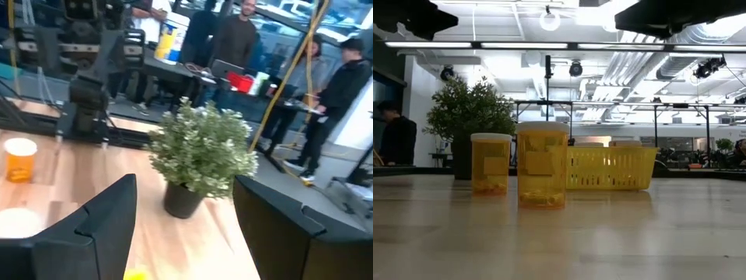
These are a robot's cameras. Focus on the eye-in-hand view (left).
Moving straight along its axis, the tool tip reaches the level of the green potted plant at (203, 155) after 0.269 m.
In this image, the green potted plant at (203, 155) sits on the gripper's right.
